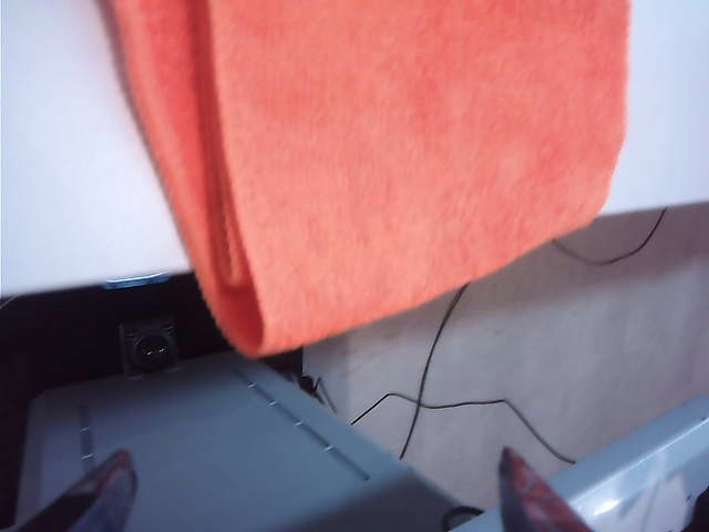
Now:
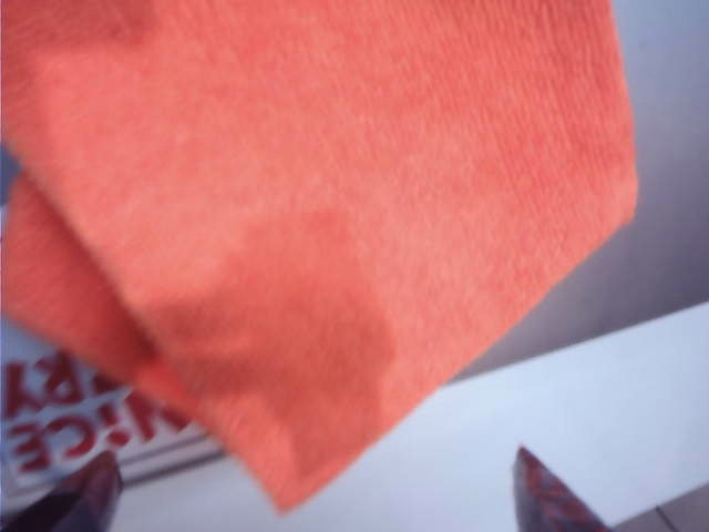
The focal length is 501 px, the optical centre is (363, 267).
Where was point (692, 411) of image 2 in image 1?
[685, 79]
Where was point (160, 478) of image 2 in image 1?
out of view
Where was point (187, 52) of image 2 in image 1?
out of view
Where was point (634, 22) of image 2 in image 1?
out of view
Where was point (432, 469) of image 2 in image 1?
out of view
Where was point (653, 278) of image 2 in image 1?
out of view
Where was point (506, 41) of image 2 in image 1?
out of view
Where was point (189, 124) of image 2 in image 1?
out of view
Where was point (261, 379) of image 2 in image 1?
out of view
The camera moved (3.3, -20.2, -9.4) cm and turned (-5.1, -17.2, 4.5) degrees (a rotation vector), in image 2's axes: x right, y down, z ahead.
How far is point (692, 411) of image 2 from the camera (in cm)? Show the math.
In image 1: (685, 79)
Lens distortion: small
Corrected for the turn = (685, 79) rotated by (5.1, 17.2, -4.5) degrees = (959, -84)
Parallax in y = -84 - 411 = -495 px
Pixels from centre = -84 - 267 = -351 px
Depth = (focal length × move down - pixels from centre × move ahead) / parallax = (501 × (-20.2) - (-351) × (-9.4)) / (-495) = (-10120.2 - 3299.4) / (-495) = -13419.6 / (-495) = 27.1 cm
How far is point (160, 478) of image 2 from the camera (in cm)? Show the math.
In image 1: out of view, so can't triangulate
Estimated depth ≈ 18.4 cm
